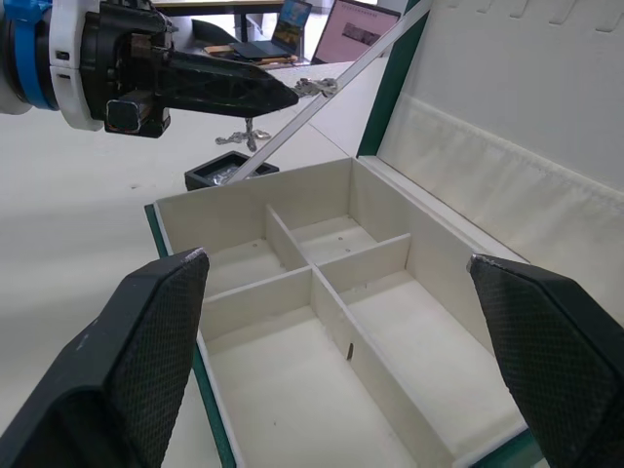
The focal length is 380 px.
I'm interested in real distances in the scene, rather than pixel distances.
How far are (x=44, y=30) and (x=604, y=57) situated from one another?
0.269 meters

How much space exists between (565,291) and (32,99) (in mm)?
237

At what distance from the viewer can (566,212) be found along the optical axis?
0.665ft

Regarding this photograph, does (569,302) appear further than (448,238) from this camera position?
No

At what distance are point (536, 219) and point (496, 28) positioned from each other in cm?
11.9

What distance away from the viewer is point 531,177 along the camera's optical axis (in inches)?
8.59

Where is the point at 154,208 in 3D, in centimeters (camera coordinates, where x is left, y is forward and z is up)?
(10.2, 24.7, 1.7)

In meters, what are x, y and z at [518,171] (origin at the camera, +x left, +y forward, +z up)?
(-0.123, 0.225, 0.037)

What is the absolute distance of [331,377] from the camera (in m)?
0.221

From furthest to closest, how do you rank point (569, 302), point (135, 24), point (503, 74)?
point (503, 74) > point (135, 24) > point (569, 302)

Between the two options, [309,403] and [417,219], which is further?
[417,219]

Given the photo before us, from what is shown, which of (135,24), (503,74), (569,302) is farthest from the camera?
(503,74)

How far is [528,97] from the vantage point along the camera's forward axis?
218mm

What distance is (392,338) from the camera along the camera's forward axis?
0.244 metres

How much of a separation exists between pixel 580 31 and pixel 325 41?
1.093 metres

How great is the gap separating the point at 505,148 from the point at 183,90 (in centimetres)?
18.9

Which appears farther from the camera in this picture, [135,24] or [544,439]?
[135,24]

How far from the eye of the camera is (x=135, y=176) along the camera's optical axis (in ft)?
1.311

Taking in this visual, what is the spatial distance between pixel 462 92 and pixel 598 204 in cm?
11.1

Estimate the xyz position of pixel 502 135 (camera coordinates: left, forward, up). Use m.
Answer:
(-0.117, 0.233, 0.061)

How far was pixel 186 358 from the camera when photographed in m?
0.083

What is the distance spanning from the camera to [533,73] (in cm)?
21.4

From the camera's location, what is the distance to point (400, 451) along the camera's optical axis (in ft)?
0.624
